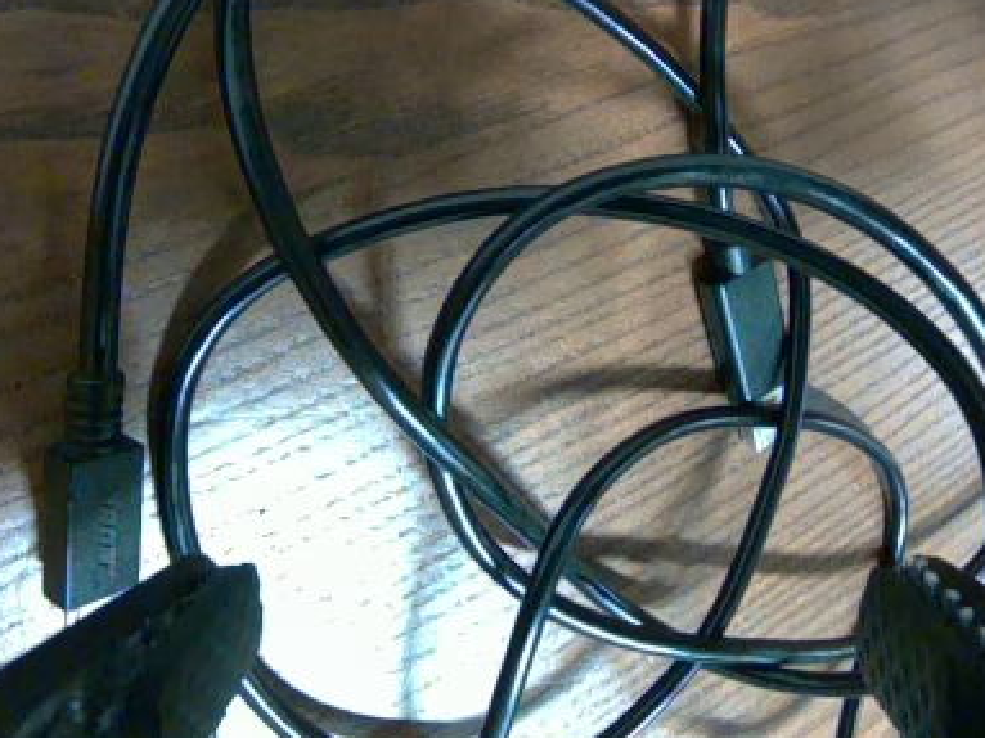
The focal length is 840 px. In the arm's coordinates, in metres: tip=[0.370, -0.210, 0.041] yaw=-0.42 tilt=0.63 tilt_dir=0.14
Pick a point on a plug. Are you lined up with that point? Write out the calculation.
Plug: at (96, 520)
Spot straight below the gripper: (398, 476)
Offset right in the picture ≈ -0.044 m
Offset up in the picture ≈ 0.003 m
Picture right, in the arm's axes = (cos(yaw), sin(yaw)) = (cos(-0.42), sin(-0.42)) = (0.913, -0.408)
Picture up, in the arm's axes = (-sin(yaw), cos(yaw)) = (0.408, 0.913)
Move = offset right × picture right + offset up × picture up = -0.044 × (0.913, -0.408) + 0.003 × (0.408, 0.913) = (-0.039, 0.021) m
Target = tip + move = (0.370, -0.210) + (-0.039, 0.021) = (0.331, -0.189) m
Length of the move = √((-0.039)² + 0.021²) = 0.044 m
Lined up (within 0.02 m)? 0.044 ≥ 0.02, so no
